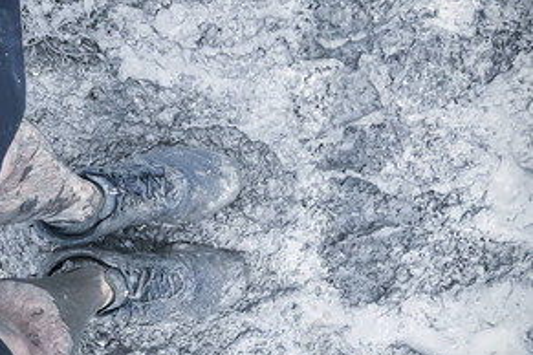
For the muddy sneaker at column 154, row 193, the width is 0.10 m.
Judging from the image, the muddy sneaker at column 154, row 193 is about 0.28 m long.
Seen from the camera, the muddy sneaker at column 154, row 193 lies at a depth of 1.33 m.
